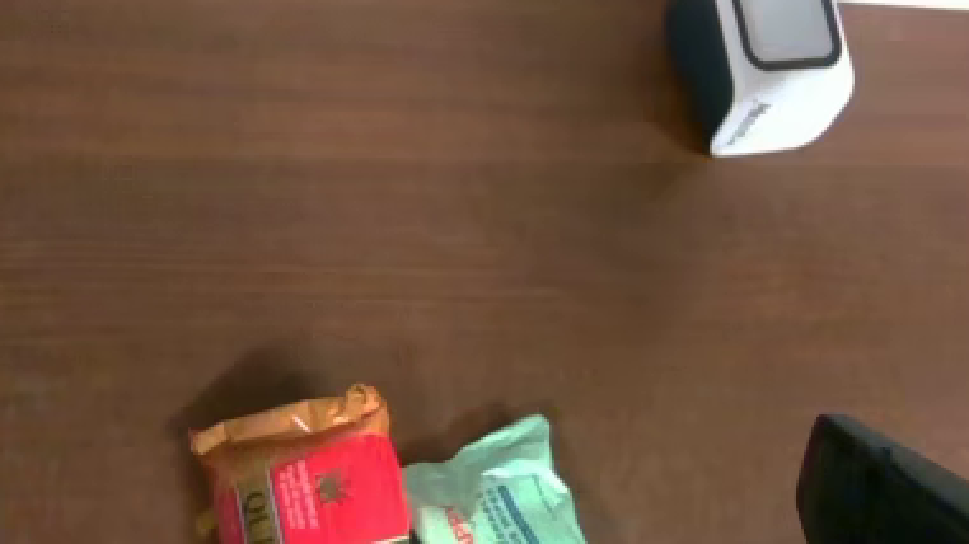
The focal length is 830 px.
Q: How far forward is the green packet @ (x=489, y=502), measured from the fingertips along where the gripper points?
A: Around 193mm to go.
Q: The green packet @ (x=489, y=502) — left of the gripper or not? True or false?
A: false
